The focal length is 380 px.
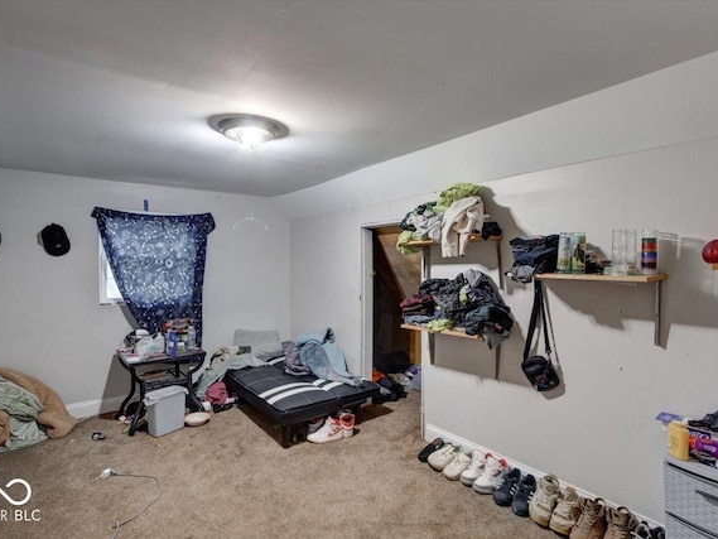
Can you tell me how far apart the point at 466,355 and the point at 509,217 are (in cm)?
107

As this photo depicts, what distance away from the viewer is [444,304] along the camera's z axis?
2843 millimetres

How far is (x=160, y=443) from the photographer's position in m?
3.09

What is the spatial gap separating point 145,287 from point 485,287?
333 cm

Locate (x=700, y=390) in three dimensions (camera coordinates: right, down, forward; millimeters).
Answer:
(1646, 584, 1904)

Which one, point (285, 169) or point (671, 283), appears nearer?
point (671, 283)

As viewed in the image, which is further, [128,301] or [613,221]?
[128,301]

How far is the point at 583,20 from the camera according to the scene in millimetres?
1434

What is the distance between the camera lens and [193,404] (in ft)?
11.9

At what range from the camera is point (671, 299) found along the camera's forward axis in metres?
1.98

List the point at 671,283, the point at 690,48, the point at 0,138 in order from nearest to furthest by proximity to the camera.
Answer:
the point at 690,48
the point at 671,283
the point at 0,138

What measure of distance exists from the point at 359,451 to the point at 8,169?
392 cm

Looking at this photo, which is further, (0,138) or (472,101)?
(0,138)

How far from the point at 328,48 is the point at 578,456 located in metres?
2.59

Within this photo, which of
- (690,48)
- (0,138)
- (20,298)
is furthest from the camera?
(20,298)

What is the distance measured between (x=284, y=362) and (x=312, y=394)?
1.05 meters

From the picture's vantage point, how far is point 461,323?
275 centimetres

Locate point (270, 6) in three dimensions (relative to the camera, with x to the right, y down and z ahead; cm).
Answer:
(-31, -90, 131)

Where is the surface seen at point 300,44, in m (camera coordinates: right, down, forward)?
(-0.24, -0.91, 1.54)

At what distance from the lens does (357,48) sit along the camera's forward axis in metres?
1.58

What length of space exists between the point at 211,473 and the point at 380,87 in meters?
2.72

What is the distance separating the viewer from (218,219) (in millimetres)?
4521

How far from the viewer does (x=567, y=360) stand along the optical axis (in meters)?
2.38
